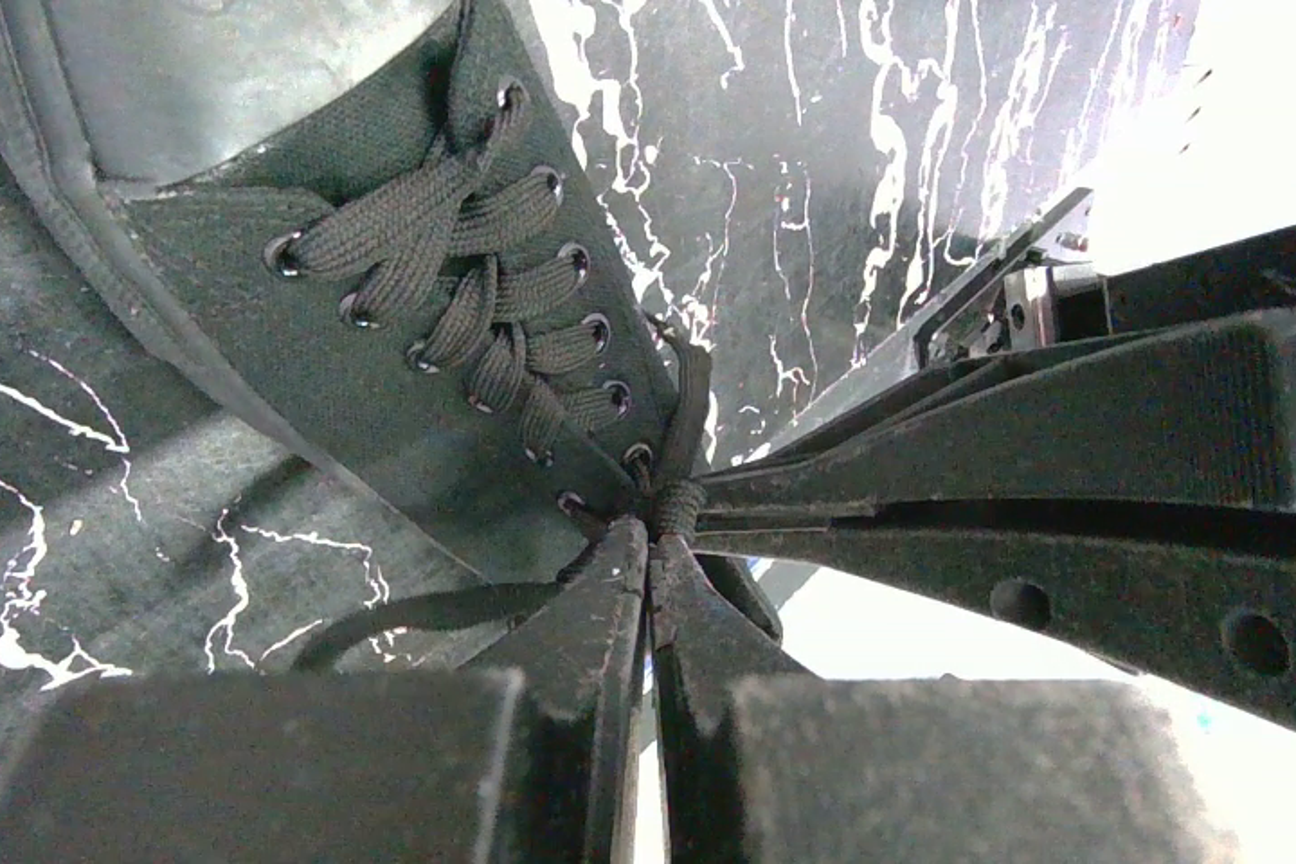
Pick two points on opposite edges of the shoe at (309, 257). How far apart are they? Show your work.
Actual span: about 8.6 cm
Endpoints: (136, 337), (567, 140)
Span in the image = sqrt((567 - 136)^2 + (337 - 140)^2) = 474 px
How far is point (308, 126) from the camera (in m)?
0.119
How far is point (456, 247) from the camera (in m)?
0.140
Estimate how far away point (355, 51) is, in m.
0.117
